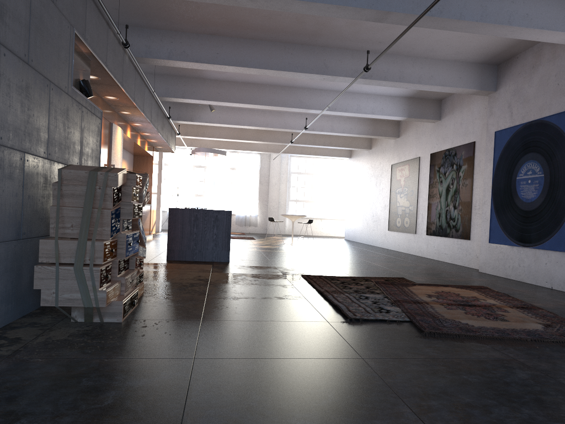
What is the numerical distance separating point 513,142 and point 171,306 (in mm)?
6724

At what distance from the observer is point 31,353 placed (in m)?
3.03

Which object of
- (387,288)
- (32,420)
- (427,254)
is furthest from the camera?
(427,254)

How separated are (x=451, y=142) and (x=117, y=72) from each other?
25.2 ft

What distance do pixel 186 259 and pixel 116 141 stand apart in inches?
100

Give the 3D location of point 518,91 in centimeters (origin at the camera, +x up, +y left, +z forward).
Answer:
(230, -378, 859)

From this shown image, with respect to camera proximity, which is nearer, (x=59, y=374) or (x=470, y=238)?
(x=59, y=374)

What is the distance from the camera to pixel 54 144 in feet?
14.9

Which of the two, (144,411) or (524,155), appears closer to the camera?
(144,411)

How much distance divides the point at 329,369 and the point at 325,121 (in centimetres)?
1234

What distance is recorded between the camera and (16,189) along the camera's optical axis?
3.77m

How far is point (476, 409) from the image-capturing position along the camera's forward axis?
247 centimetres

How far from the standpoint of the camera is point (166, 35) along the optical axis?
27.3 feet

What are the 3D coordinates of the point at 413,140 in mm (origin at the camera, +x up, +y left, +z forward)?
(2335, -3132, 13891)

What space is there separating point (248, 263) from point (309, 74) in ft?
11.8

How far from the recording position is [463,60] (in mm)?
9115

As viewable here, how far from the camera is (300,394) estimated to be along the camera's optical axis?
8.38ft

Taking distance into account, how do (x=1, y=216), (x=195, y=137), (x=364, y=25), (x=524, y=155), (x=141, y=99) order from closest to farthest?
(x=1, y=216) → (x=364, y=25) → (x=524, y=155) → (x=141, y=99) → (x=195, y=137)

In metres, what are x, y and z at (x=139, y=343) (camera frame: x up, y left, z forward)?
(-0.83, 1.12, 3.36)

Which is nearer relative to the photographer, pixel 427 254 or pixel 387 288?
pixel 387 288

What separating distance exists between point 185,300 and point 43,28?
2.79 m

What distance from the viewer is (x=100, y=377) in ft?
8.72

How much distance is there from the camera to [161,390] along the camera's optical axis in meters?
2.51
